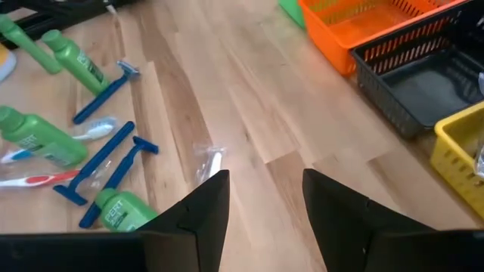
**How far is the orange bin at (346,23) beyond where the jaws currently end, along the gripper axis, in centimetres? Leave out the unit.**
28.9

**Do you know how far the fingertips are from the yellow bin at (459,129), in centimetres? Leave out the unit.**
19.6

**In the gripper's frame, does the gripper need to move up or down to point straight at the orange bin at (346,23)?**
up

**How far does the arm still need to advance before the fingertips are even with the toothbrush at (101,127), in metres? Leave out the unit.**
0.210

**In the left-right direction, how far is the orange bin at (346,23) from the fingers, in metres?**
0.133 to the right

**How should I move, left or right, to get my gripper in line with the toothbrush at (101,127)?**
left

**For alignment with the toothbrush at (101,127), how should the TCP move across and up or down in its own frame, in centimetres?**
20.4 to the left, then 4.7 down

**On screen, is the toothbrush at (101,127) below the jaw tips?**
no

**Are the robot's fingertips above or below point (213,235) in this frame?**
above

